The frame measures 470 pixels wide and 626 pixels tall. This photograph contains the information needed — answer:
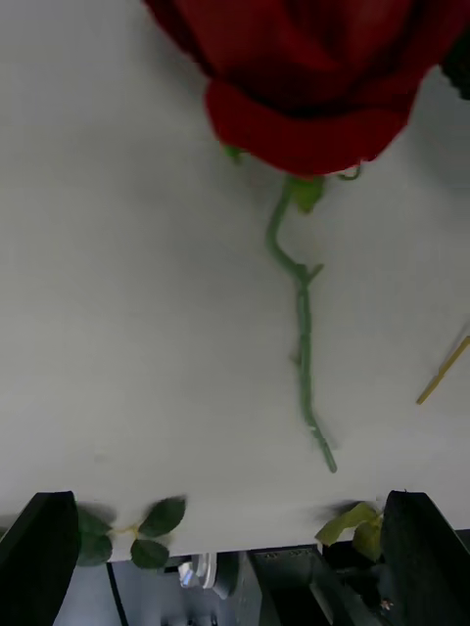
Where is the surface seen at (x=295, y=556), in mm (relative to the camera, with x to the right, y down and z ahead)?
(84, 327, 510)

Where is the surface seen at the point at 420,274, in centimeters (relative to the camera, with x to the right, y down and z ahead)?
(9.6, -2.0, 19.6)

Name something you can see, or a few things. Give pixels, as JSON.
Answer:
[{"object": "red flower", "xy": [314, 79]}]

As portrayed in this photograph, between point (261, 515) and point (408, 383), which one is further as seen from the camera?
point (261, 515)

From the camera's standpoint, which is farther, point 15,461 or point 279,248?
point 15,461

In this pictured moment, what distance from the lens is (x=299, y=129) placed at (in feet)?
0.298

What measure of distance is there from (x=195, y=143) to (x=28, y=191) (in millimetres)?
64

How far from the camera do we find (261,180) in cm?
15.4

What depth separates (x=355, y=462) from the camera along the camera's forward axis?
0.296m

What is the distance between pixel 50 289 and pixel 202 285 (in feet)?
0.218

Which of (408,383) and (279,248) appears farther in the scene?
(408,383)

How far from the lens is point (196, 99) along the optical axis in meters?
0.133

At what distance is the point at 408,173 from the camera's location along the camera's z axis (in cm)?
16.3

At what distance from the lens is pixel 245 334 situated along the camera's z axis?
20.0cm

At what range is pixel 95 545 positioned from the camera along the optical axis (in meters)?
0.293

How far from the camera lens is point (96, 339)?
0.612ft

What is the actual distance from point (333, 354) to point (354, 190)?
0.314ft
